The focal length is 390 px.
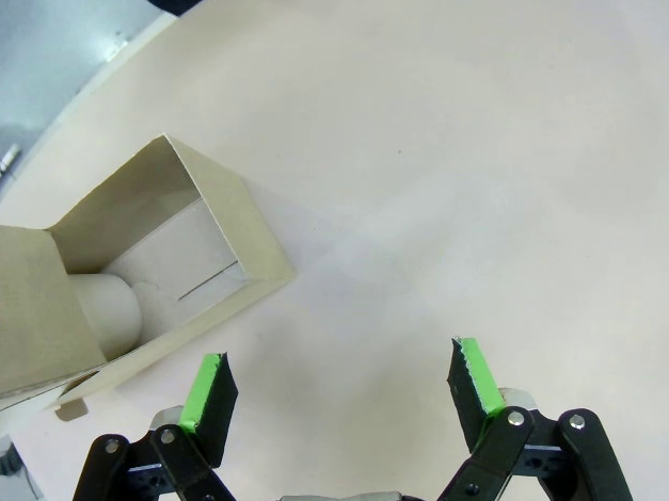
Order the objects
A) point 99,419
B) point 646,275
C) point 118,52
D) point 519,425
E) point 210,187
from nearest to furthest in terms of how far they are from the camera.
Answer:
point 519,425
point 210,187
point 646,275
point 99,419
point 118,52

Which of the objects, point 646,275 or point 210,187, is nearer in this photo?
point 210,187

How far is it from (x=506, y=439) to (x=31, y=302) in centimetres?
18.2

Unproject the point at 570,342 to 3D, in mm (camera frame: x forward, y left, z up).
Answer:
(220, -157, -61)

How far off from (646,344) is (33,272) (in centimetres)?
37.8

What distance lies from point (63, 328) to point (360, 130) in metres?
0.211

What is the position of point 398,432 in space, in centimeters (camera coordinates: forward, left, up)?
(23.1, -4.2, -11.8)

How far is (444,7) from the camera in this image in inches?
9.81

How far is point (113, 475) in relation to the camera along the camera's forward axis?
0.078 metres

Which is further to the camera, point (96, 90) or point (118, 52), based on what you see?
point (118, 52)

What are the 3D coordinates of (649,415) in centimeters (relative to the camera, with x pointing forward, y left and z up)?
(20.3, -24.0, -12.5)

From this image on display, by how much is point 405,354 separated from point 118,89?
316 millimetres

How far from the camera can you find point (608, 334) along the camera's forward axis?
0.707 ft

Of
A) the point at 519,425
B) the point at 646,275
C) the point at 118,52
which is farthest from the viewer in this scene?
the point at 118,52

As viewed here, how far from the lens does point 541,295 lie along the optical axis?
22.5cm

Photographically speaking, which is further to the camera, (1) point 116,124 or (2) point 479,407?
(1) point 116,124

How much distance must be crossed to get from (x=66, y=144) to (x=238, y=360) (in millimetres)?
252

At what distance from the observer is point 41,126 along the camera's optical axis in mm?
1365

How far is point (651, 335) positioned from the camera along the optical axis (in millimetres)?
210

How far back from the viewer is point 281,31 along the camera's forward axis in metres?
0.265

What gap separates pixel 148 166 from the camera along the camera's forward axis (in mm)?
180

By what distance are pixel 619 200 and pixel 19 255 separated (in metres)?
0.360

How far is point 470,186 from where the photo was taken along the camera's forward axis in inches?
9.34
